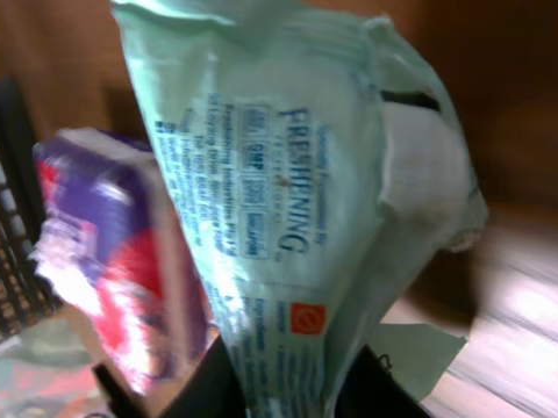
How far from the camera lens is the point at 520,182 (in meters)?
0.09

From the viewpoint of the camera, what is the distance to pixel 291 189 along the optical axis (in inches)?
2.43

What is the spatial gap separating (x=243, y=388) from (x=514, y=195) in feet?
0.24

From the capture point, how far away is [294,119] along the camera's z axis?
0.199 feet

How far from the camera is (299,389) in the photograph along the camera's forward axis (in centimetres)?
6.8

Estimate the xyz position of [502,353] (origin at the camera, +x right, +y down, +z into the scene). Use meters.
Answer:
(0.062, 0.040, 0.104)

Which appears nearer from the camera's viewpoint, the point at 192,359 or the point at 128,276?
the point at 128,276

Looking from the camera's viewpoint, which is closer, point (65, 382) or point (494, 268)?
point (494, 268)

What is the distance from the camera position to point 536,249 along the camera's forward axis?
0.291 feet

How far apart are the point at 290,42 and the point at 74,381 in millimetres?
1220

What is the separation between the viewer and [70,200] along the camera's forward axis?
178 mm

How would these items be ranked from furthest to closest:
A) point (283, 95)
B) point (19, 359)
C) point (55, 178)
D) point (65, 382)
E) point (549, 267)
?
point (65, 382), point (19, 359), point (55, 178), point (549, 267), point (283, 95)

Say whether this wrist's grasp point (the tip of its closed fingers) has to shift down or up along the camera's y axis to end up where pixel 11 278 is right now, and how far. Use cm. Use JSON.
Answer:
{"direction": "down", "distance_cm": 5.7}

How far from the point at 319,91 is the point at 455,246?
0.220 feet

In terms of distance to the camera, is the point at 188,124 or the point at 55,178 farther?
the point at 55,178

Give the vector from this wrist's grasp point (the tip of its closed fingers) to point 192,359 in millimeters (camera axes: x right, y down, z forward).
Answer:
(-46, 46, 108)

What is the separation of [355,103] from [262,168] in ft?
0.06

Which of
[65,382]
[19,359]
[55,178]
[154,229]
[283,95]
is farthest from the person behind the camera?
[65,382]

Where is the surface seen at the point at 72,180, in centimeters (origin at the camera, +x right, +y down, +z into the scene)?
(-9.8, -1.4, 17.8)

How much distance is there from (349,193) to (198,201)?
2.6cm

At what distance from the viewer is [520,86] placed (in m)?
0.08

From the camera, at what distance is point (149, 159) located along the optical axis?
0.553 feet

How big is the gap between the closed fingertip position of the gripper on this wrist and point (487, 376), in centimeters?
6.5

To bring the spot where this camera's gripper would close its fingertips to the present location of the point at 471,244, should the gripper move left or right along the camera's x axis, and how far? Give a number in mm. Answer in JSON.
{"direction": "right", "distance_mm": 52}

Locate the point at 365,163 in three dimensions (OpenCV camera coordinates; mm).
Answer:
(14, -8, 62)

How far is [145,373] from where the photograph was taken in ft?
0.61

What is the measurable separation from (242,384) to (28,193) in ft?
1.76
